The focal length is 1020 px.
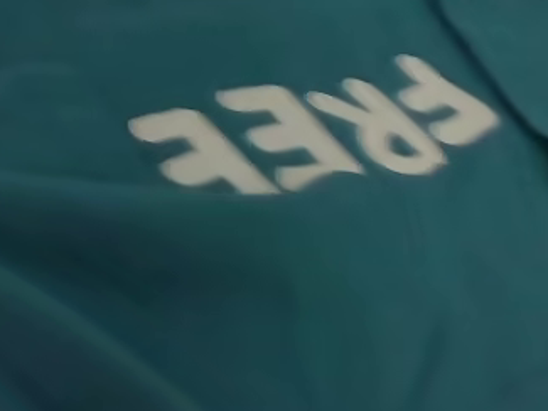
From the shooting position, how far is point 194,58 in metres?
0.383

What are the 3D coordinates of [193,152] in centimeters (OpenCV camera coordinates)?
(-2.7, -1.8, 34.5)

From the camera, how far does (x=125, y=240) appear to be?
0.296 meters

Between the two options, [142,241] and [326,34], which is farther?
[326,34]

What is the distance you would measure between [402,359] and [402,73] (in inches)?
5.95

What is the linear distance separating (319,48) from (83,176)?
13.6cm

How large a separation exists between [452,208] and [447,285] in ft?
0.135

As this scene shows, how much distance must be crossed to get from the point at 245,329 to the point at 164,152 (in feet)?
0.245

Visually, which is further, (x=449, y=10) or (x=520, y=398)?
(x=449, y=10)

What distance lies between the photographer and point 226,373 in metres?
0.284

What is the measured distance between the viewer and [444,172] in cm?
38.4

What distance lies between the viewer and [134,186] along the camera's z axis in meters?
0.315

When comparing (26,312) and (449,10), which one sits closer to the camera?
(26,312)

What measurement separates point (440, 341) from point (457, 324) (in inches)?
0.43

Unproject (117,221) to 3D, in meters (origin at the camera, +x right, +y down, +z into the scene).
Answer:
(-0.046, 0.005, 0.297)

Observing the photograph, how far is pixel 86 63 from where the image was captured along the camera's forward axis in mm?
361

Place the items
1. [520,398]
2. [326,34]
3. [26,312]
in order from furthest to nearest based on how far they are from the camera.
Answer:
[326,34] → [520,398] → [26,312]

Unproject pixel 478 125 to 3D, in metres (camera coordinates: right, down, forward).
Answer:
(0.079, -0.031, 0.415)

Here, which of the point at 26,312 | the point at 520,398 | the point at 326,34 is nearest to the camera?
the point at 26,312

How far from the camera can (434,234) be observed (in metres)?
0.355

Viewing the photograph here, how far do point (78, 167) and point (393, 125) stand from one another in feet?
0.430

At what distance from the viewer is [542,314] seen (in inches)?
13.71

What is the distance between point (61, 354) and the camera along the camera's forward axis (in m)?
0.258
